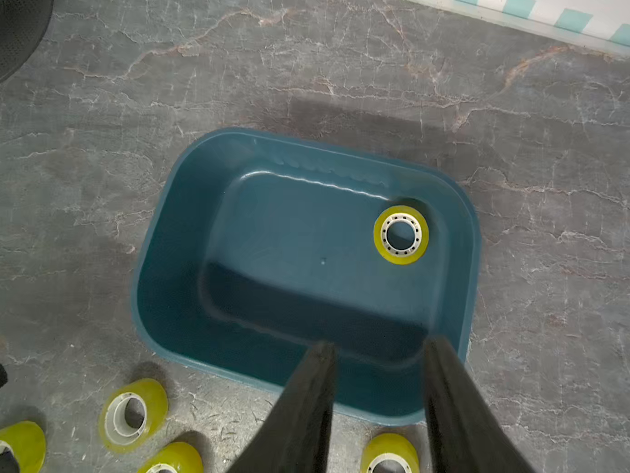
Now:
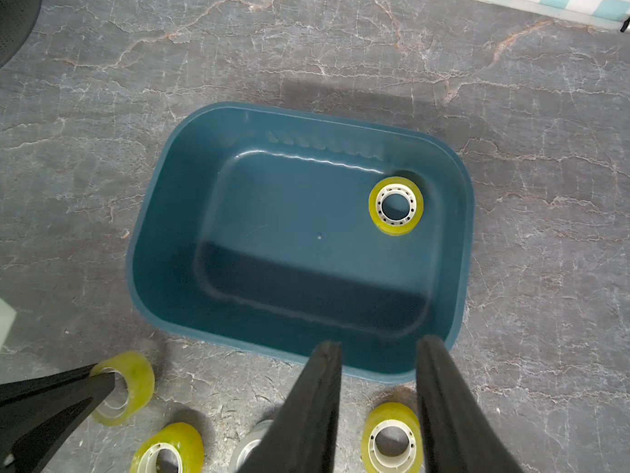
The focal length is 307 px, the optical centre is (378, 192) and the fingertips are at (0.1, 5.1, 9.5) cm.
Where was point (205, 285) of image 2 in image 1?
[208, 306]
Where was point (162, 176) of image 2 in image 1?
[169, 198]
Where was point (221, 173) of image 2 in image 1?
[227, 193]
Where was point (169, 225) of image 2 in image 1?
[175, 245]
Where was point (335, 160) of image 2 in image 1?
[341, 184]
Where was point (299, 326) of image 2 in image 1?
[300, 352]
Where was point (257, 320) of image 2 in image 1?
[259, 346]
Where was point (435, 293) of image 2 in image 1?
[437, 325]
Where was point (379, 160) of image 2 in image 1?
[385, 186]
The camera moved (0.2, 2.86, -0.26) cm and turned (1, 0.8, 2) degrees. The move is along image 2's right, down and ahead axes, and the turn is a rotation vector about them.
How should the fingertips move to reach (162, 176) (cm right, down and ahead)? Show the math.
Match in image 1: (169, 198)
Lens distortion: small
With the camera's turn undone = (169, 198) rotated by (-1, -0.8, -2) degrees = (163, 211)
Shift in y = 211 - 176 = 35 px
Pixels from centre = 211 - 192 = 19 px
Depth = (focal length * move down - pixels from centre * move ahead) / shift = (307 * 2.86 - 19 * (-0.26)) / 35 = (878.02 - (-4.94)) / 35 = 882.96 / 35 = 25.2 cm
Right of the camera ≈ -17.8 cm
Down from the camera ≈ -1.1 cm
From the fingertips = (right, down, depth) - fingertips = (-17.8, -1.1, 25.2) - (0.1, 5.1, 9.5) = (-17.9, -6.2, 15.7) cm
Between the fingers? no
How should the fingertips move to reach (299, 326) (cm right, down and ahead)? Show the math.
Match in image 1: (300, 352)
Lens distortion: small
With the camera's turn undone = (300, 352) rotated by (-1, -0.8, -2) degrees = (300, 362)
Shift in y = 362 - 326 = 36 px
Pixels from centre = 362 - 192 = 170 px
Depth = (focal length * move down - pixels from centre * move ahead) / shift = (307 * 2.86 - 170 * (-0.26)) / 36 = (878.02 - (-44.2)) / 36 = 922.22 / 36 = 25.6 cm
Right of the camera ≈ -6.7 cm
Down from the camera ≈ 10.4 cm
From the fingertips = (right, down, depth) - fingertips = (-6.7, 10.4, 25.6) - (0.1, 5.1, 9.5) = (-6.8, 5.3, 16.1) cm
Between the fingers? no
